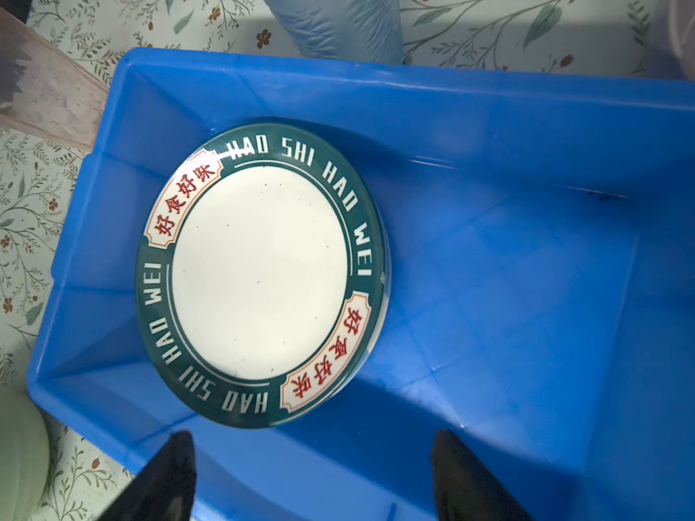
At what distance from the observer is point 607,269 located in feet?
0.743

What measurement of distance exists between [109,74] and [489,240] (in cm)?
43.5

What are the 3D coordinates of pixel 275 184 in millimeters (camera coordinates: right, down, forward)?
(-55, -54, 260)

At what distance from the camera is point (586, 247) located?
230mm

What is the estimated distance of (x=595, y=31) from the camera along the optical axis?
24.7 centimetres

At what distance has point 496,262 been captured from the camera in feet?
0.797

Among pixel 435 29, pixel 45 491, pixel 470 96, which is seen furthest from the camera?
pixel 45 491

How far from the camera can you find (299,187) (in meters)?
0.253

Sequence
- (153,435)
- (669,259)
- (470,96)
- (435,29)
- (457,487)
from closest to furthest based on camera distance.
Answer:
(457,487) < (470,96) < (669,259) < (153,435) < (435,29)

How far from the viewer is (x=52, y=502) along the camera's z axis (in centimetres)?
34.1

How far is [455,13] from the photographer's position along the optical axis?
0.273 m

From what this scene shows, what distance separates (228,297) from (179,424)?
87 millimetres

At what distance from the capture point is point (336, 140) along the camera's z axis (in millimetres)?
262

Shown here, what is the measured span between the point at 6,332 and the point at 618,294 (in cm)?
58.8

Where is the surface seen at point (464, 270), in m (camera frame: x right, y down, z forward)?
(0.077, 0.006, 0.248)

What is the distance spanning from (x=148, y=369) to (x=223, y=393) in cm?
10.2

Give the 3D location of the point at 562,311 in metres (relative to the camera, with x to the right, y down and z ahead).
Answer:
(0.130, 0.029, 0.230)

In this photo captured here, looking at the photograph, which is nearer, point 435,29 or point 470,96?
point 470,96

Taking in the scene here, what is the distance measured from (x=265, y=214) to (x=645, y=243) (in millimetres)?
236

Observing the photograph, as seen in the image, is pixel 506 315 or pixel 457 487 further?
pixel 506 315

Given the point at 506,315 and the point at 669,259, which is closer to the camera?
the point at 669,259

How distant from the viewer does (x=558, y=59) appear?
9.88 inches

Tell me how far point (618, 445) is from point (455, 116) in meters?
0.175
